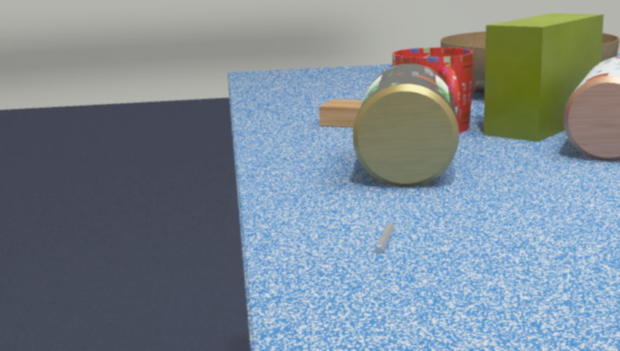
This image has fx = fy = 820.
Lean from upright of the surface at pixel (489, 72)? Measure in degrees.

0

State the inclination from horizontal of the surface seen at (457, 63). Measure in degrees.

90

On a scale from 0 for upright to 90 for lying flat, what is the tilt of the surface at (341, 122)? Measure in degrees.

2

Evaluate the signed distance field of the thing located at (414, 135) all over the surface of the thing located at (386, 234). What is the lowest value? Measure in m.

0.087

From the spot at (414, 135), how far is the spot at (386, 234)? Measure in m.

0.114

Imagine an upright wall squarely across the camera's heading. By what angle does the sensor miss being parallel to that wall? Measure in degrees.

15

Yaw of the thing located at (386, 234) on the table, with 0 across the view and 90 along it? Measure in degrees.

76

